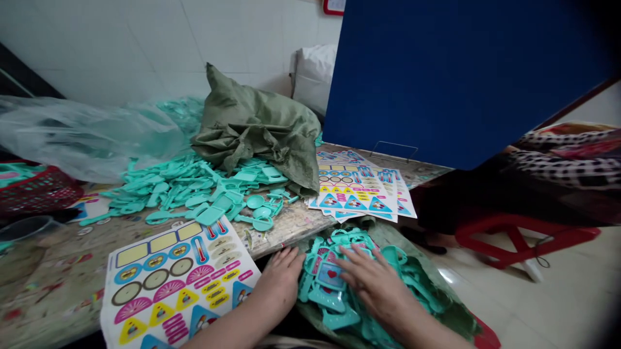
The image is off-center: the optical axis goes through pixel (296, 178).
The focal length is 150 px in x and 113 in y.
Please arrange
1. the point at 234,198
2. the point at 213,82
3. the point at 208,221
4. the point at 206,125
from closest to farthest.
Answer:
the point at 208,221 → the point at 234,198 → the point at 206,125 → the point at 213,82

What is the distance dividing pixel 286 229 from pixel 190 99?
90.0 cm

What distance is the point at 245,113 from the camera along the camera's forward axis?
2.121 feet

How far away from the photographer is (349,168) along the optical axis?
22.07 inches

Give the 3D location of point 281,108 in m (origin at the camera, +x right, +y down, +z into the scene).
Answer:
(-0.069, -0.427, 0.695)

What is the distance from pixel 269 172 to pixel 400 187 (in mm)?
414

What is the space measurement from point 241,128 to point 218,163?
17.9 cm

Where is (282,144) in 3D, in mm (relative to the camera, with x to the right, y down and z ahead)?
(-64, -207, 695)

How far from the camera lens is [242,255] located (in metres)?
0.30

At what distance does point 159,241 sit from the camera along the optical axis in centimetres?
32.1

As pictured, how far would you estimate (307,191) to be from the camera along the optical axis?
0.44 metres

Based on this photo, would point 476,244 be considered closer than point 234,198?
No

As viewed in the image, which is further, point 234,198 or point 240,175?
point 240,175

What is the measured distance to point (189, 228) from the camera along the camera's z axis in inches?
13.52

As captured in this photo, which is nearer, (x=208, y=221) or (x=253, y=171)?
(x=208, y=221)

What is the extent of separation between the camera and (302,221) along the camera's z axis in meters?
0.37

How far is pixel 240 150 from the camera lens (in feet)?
1.44

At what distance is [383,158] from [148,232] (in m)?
0.82

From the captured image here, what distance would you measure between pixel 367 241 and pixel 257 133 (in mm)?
547

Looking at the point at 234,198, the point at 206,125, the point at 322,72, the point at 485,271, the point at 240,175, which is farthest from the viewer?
the point at 485,271

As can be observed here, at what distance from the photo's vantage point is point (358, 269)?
0.742 ft

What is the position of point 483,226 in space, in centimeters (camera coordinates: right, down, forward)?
(103.6, 35.6, 84.0)

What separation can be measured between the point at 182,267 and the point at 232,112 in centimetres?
67.4
